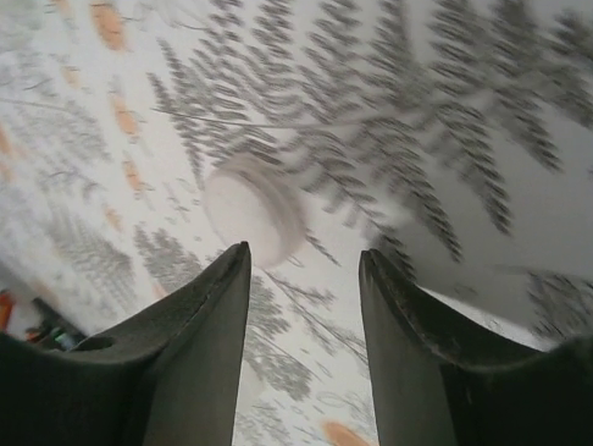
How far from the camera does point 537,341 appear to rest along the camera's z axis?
124 millimetres

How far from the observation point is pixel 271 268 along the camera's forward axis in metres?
0.192

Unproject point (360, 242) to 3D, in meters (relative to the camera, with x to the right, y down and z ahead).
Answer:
(0.020, 0.006, 0.149)

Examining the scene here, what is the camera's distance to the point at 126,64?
185 mm

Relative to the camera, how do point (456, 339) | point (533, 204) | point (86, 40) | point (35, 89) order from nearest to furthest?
point (456, 339) < point (533, 204) < point (86, 40) < point (35, 89)

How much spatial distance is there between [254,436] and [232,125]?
0.800 feet

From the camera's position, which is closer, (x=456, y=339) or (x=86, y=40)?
(x=456, y=339)

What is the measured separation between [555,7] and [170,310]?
0.089 m

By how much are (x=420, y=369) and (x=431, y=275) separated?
71mm

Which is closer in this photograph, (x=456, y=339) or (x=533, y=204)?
(x=456, y=339)

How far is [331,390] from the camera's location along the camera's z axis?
0.711 ft

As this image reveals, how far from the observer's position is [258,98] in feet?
0.476

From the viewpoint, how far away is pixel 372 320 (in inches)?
4.62

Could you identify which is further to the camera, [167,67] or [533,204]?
[167,67]

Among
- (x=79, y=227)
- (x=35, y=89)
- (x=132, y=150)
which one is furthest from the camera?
(x=79, y=227)

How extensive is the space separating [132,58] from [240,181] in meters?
0.064

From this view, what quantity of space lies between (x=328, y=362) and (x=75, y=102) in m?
0.173

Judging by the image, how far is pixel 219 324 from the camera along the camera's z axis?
9.9 cm

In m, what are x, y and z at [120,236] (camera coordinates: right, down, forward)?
(-0.107, 0.008, 0.296)

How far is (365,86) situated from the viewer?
11.6 cm

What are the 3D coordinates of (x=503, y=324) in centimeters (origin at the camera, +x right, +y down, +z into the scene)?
(5.5, 2.7, 12.8)

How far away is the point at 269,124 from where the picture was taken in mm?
148

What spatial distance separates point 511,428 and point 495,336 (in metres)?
0.036
